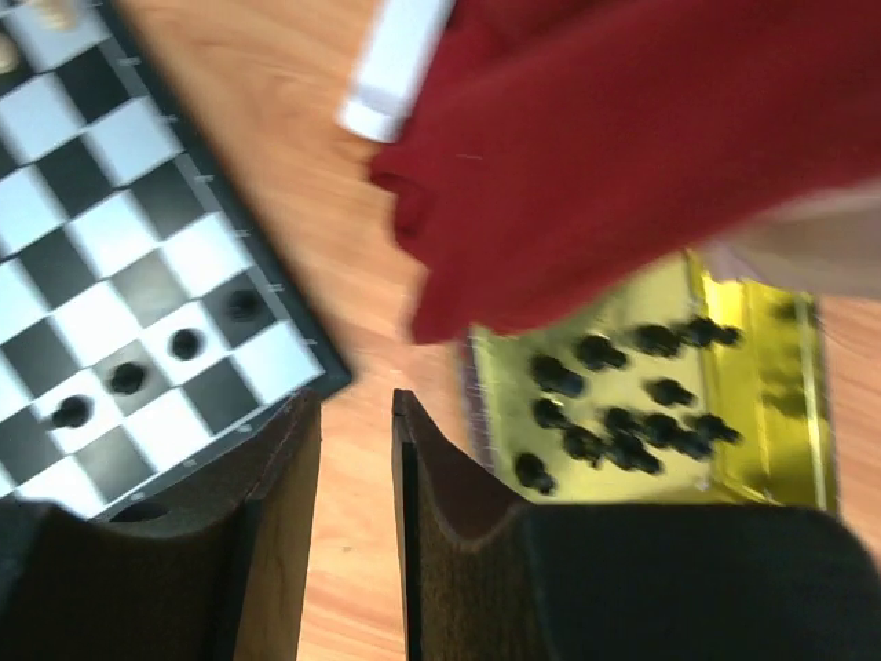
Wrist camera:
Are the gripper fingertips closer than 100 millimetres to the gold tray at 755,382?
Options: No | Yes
No

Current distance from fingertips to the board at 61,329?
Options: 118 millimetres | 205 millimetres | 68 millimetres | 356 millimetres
205 millimetres

